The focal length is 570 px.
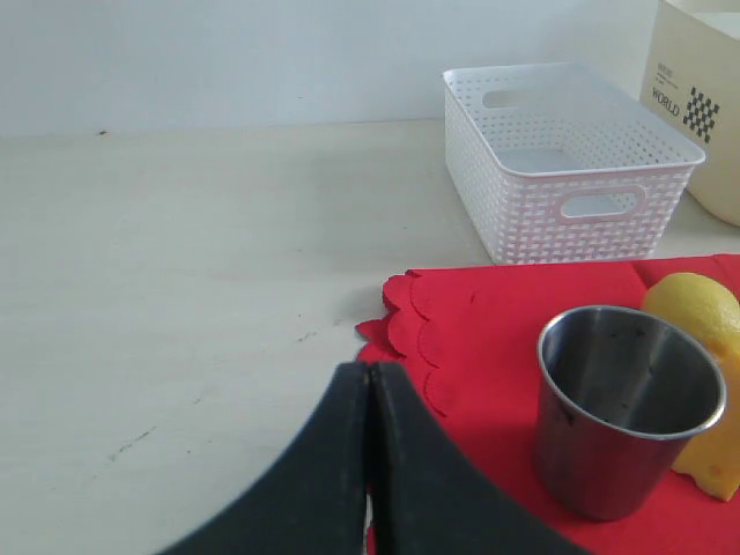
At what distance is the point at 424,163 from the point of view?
58.4 centimetres

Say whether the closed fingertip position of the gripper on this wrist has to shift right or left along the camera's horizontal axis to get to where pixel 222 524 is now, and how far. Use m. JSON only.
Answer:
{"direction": "left", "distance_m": 0.018}

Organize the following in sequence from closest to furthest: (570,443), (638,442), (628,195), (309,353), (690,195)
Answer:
(638,442), (570,443), (309,353), (628,195), (690,195)

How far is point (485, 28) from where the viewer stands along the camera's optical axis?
61.8 cm

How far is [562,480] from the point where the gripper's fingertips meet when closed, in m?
0.195

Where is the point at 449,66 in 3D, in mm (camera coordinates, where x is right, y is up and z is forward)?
(91, 208, 640)

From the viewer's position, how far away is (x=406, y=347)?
0.367 meters

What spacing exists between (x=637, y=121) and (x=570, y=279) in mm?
157

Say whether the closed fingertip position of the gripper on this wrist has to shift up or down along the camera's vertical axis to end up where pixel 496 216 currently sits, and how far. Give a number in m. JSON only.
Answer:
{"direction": "up", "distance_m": 0.058}

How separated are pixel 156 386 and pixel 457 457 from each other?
12.32 inches

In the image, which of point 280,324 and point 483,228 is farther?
point 483,228

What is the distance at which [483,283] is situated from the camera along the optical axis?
15.84 inches

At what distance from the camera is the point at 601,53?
0.645 m

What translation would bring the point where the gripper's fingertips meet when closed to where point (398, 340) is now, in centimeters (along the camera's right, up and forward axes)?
(1.8, -2.6, 25.1)

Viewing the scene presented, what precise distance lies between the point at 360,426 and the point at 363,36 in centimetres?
58.3

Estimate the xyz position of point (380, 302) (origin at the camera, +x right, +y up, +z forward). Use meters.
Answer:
(0.009, -0.037, 0.413)

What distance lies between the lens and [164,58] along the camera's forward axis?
61.2 centimetres

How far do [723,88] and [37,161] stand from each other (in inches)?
25.54

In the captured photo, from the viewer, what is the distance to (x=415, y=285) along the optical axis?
39.8 cm

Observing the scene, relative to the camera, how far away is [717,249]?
458mm

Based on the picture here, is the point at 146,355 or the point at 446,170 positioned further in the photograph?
the point at 446,170

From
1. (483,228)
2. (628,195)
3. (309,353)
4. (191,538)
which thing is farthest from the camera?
(483,228)

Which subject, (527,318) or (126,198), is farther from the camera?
(126,198)

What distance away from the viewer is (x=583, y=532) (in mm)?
273

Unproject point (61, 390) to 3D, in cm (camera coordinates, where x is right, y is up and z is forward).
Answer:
(-18.8, -8.5, 35.4)

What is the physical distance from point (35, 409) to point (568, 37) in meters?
0.606

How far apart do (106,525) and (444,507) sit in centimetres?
27.7
